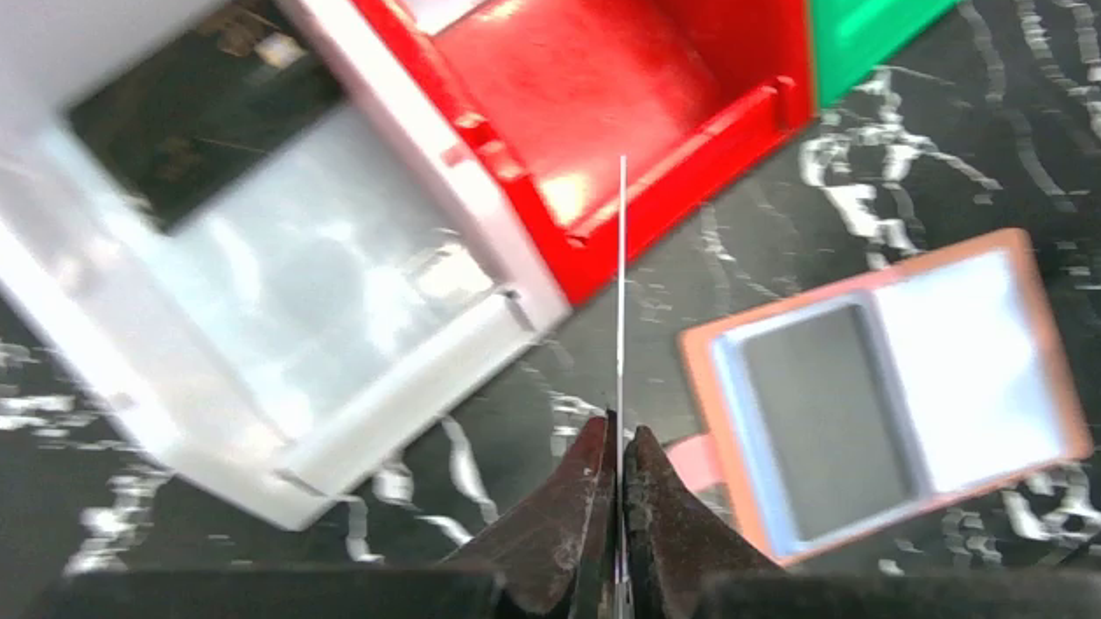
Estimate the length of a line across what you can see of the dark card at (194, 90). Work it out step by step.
Physical size: about 5.2 cm
Edge pixels: (162, 47), (251, 167)
Apparent size = sqrt((251 - 162)^2 + (167 - 47)^2) = 149 px
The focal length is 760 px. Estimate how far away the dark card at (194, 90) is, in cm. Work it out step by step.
Distance = focal length * physical size / apparent size = 760 * 5.2 / 149 = 26.5 cm
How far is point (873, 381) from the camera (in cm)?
31.0
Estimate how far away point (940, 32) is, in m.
0.334
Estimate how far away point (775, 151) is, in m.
0.318
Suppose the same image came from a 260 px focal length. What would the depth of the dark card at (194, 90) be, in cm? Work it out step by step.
Distance = focal length * physical size / apparent size = 260 * 5.2 / 149 = 9.1 cm
